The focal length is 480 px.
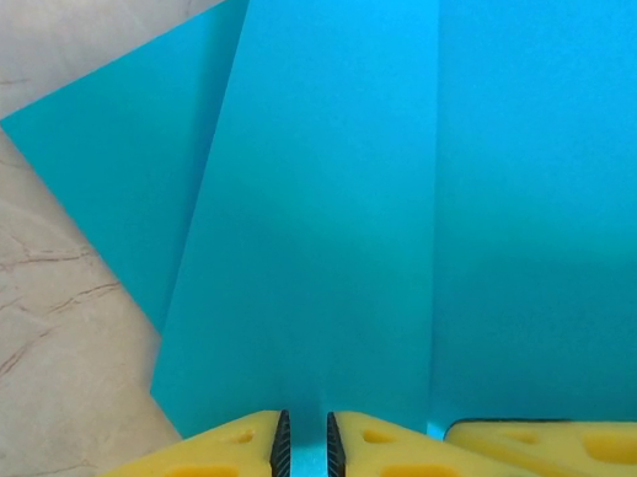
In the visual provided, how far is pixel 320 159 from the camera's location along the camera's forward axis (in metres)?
0.082

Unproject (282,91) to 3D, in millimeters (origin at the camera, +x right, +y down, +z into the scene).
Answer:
(-6, -23, 77)

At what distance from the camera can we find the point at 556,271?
107 mm

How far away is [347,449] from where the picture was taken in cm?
7.1

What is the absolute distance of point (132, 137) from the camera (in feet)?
0.236

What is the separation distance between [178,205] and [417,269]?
0.047m

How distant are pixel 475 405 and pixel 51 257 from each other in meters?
0.090

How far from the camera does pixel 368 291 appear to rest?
0.092 meters

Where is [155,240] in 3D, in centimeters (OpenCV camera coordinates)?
(-2.7, 0.0, 7.8)

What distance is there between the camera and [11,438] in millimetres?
76

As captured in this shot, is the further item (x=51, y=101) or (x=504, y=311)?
(x=504, y=311)

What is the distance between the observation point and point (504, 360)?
4.23 inches

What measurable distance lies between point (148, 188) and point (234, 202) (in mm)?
14

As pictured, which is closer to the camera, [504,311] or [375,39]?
[375,39]

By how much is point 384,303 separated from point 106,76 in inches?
2.42

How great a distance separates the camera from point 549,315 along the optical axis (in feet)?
0.354

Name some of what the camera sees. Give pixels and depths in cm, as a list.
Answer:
- paper plane (410, 203): 9.3 cm
